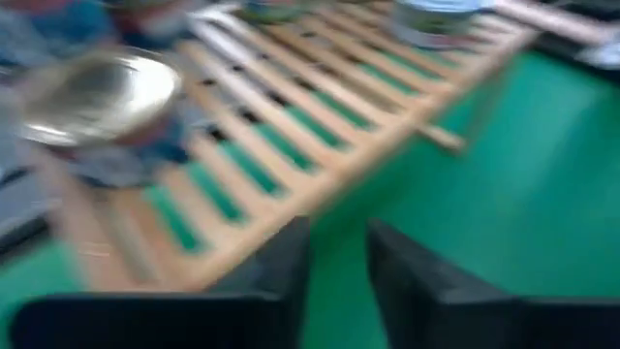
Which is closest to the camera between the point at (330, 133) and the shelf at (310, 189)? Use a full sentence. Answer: Of the point at (330, 133) and the shelf at (310, 189), the one in front from the camera's view is the shelf at (310, 189).
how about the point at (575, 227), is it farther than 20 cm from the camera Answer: Yes.
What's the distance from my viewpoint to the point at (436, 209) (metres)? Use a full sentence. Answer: The point at (436, 209) lies at roughly 0.370 m from the camera.
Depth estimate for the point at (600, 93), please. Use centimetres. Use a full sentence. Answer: The range from the camera to the point at (600, 93) is 48.5 cm.
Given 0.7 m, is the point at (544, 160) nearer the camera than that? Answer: Yes.
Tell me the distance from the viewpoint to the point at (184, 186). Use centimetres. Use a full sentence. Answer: The estimated depth of the point at (184, 186) from the camera is 19.0 cm.
